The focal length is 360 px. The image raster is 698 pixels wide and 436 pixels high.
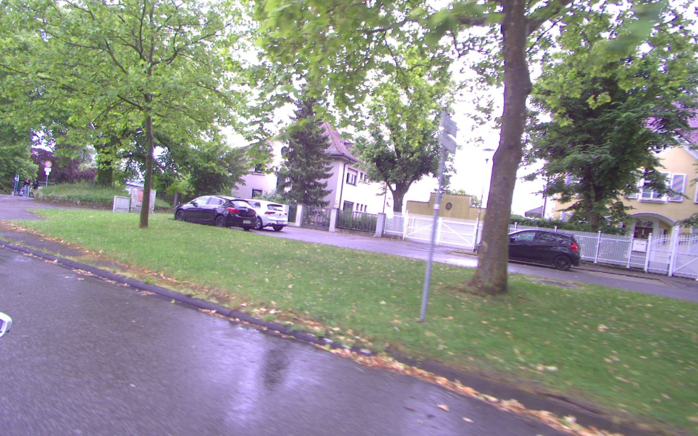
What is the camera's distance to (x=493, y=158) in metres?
6.98

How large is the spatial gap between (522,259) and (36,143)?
2688 centimetres

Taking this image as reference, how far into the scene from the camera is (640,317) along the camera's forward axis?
20.4 ft

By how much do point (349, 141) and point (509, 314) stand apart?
3818 millimetres

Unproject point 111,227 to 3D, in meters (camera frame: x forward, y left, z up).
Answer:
(12.60, 8.29, -0.32)

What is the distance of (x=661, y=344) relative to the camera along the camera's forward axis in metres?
5.12

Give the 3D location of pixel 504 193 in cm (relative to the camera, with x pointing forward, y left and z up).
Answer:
(687, -296, 44)

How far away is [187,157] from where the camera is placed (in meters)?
28.7

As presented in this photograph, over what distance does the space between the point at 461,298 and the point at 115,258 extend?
7299 millimetres

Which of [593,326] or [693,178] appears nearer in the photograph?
[593,326]

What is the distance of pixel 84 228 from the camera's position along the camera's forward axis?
11.4 metres

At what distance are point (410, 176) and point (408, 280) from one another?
17.7 m

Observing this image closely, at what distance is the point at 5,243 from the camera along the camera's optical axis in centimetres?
849

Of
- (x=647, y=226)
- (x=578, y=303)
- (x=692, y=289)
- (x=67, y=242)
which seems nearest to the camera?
(x=578, y=303)

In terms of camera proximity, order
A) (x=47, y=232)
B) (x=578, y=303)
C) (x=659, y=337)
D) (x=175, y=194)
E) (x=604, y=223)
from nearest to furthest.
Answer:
(x=659, y=337), (x=578, y=303), (x=47, y=232), (x=604, y=223), (x=175, y=194)

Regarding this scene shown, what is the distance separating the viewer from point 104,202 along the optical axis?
23.2 metres

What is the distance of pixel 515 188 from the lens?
6.91 meters

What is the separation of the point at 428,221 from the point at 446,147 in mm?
22678

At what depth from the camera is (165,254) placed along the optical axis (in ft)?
27.1

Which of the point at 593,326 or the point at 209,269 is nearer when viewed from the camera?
the point at 593,326

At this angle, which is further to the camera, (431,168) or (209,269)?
(431,168)

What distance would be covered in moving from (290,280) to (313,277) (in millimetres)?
582

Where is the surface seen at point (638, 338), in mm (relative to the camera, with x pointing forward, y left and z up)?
(5296, -4301, -1719)
